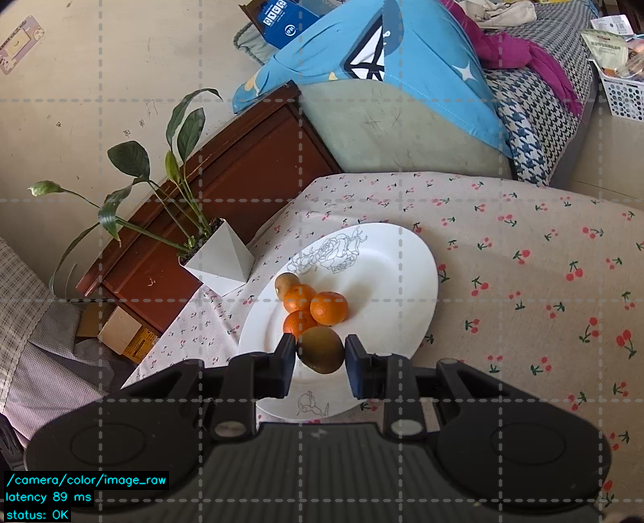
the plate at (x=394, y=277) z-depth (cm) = 24.5
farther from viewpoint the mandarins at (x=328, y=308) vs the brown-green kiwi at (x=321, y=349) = mandarins
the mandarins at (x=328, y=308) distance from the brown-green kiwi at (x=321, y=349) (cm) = 10.4
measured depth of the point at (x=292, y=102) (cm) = 46.9
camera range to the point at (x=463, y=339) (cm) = 17.9
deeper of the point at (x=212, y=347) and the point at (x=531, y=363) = point at (x=212, y=347)
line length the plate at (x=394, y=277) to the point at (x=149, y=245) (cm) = 37.1
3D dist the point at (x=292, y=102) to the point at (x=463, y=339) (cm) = 46.9
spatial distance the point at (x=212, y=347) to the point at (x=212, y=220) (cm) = 19.2
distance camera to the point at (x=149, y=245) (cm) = 41.5
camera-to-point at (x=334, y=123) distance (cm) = 45.3
